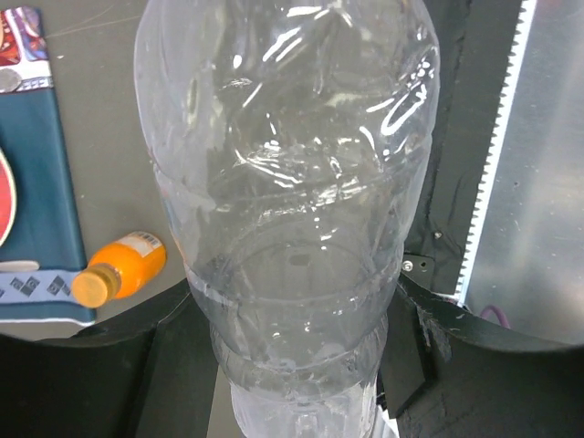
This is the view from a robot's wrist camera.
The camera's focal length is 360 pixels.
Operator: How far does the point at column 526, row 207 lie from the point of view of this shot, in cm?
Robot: Maybe 42.2 cm.
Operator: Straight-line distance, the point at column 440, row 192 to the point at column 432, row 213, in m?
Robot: Somewhere around 0.027 m.
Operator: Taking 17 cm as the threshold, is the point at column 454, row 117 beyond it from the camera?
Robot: yes
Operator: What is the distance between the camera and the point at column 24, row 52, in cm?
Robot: 41.8 cm.
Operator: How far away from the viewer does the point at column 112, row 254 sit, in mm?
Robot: The point at column 112, row 254 sits about 391 mm away.
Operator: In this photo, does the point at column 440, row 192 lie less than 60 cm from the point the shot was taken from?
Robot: yes
